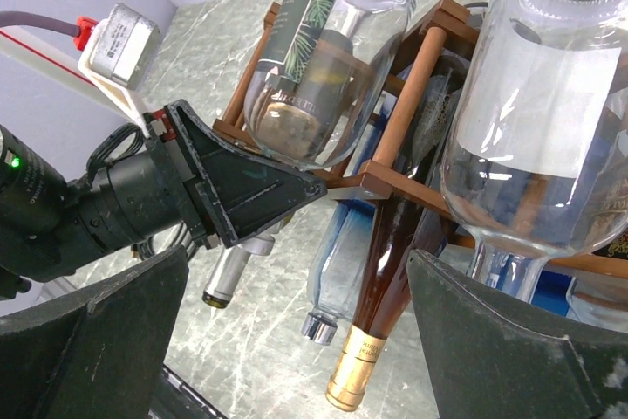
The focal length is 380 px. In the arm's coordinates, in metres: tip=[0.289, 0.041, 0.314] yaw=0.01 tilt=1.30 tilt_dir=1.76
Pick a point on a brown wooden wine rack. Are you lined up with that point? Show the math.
Brown wooden wine rack: at (440, 30)
Where the gripper would land if lowered vertically: (462, 318)
Offset right in the picture: about 0.056 m (as if seen from straight overhead; perspective puts the point's pixel left of the landing spot)
Offset up in the picture: about 0.153 m
Picture right, in the arm's axes = (cos(yaw), sin(yaw)) = (cos(0.01), sin(0.01)) = (1.000, 0.010)
Picture up, in the arm's axes = (-sin(yaw), cos(yaw)) = (-0.010, 1.000)
Move = offset right * picture right + offset up * picture up = 0.056 * (1.000, 0.010) + 0.153 * (-0.010, 1.000) = (0.054, 0.154) m
Goal = tip + move = (0.289, 0.041) + (0.054, 0.154) = (0.343, 0.195) m
Length of the move = sqrt(0.054^2 + 0.154^2) = 0.163 m
Lined up (within 0.02 m)? 0.163 >= 0.02, so no
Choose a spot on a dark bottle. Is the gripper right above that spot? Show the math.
Dark bottle: at (410, 229)
Where the gripper would land if lowered vertically: (462, 318)
Offset right in the picture: about 0.002 m
Offset up in the picture: about 0.053 m
Picture right, in the arm's axes = (cos(yaw), sin(yaw)) = (cos(0.01), sin(0.01)) = (1.000, 0.010)
Picture up, in the arm's axes = (-sin(yaw), cos(yaw)) = (-0.010, 1.000)
Move = offset right * picture right + offset up * picture up = 0.002 * (1.000, 0.010) + 0.053 * (-0.010, 1.000) = (0.001, 0.053) m
Goal = tip + move = (0.289, 0.041) + (0.001, 0.053) = (0.290, 0.094) m
Length of the move = sqrt(0.001^2 + 0.053^2) = 0.053 m
Lined up (within 0.02 m)? 0.053 >= 0.02, so no
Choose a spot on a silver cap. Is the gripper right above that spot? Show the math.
Silver cap: at (320, 326)
Where the gripper would land if lowered vertically: (462, 318)
Offset right in the picture: about -0.123 m
Offset up in the picture: about -0.008 m
Picture right, in the arm's axes = (cos(yaw), sin(yaw)) = (cos(0.01), sin(0.01)) = (1.000, 0.010)
Picture up, in the arm's axes = (-sin(yaw), cos(yaw)) = (-0.010, 1.000)
Move = offset right * picture right + offset up * picture up = -0.123 * (1.000, 0.010) + (-0.008) * (-0.010, 1.000) = (-0.123, -0.009) m
Goal = tip + move = (0.289, 0.041) + (-0.123, -0.009) = (0.166, 0.032) m
Length of the move = sqrt((-0.123)^2 + (-0.009)^2) = 0.123 m
Lined up (within 0.02 m)? 0.123 >= 0.02, so no
